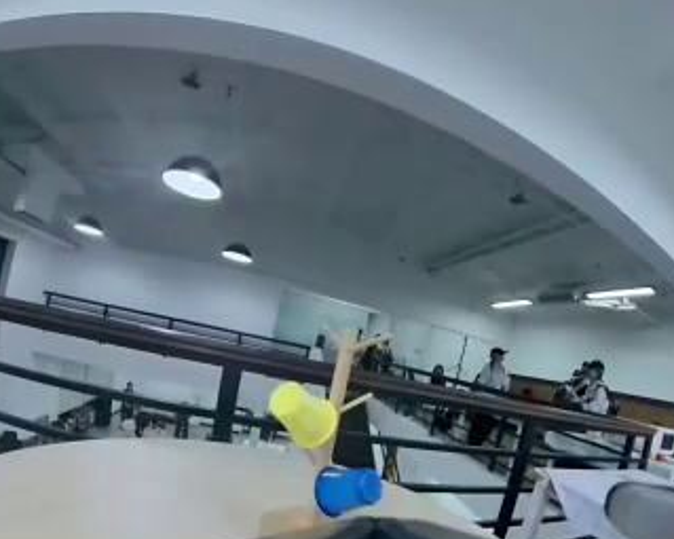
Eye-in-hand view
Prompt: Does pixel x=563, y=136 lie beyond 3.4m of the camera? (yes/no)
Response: no

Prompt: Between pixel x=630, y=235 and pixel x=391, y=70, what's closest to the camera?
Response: pixel x=391, y=70

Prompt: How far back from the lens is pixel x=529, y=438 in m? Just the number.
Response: 1.09

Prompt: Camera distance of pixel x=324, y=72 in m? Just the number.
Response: 1.32

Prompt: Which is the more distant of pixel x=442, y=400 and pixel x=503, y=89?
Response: pixel x=503, y=89

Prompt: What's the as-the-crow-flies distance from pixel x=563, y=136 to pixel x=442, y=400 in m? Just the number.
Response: 1.44

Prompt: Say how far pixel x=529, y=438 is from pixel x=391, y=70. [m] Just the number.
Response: 1.63

